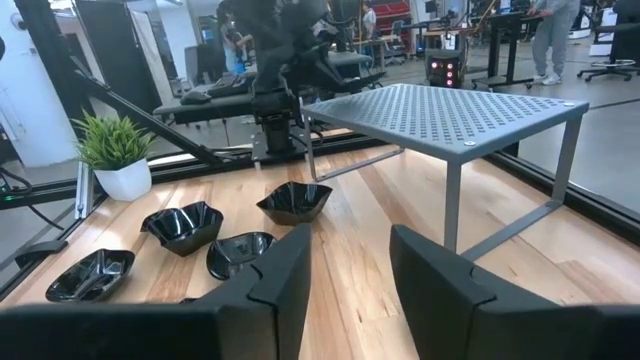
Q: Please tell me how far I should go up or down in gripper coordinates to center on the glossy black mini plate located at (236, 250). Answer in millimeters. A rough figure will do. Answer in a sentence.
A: For the arm to point straight at the glossy black mini plate located at (236, 250), its up/down shift in the end effector's frame is 167 mm down.
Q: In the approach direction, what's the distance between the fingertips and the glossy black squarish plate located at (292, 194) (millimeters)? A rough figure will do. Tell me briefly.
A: 368 mm ahead.
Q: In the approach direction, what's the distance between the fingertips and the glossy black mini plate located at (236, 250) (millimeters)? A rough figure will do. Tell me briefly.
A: 247 mm ahead.
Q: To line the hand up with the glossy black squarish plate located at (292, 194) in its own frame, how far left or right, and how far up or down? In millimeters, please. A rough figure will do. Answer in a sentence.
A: Shift 56 mm to the left and 143 mm down.
